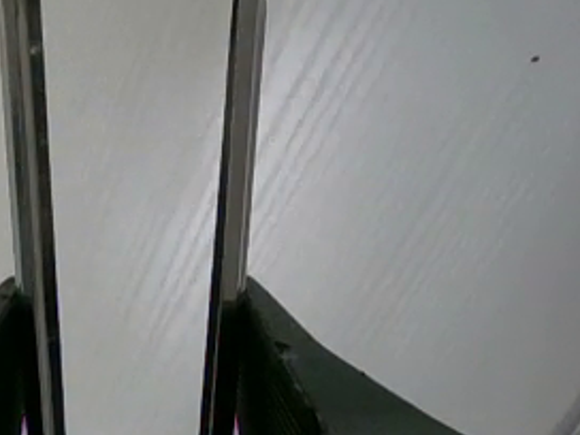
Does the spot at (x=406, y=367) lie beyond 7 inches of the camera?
yes
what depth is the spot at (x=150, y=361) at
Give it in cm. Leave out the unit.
33.5
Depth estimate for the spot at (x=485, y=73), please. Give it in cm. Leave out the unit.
29.6
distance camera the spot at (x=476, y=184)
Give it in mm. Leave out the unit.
312
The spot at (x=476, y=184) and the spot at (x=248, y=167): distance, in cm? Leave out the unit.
8.1
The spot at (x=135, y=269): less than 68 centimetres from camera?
yes
